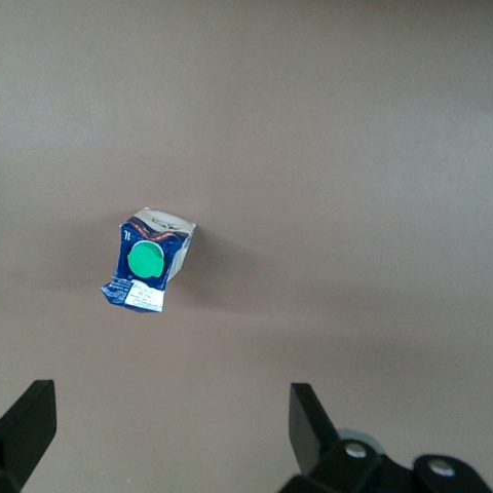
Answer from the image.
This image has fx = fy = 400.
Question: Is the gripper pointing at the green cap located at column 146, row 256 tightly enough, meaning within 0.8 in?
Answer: No

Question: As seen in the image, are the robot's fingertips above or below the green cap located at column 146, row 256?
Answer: Below

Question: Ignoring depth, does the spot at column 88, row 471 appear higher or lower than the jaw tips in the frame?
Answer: Lower

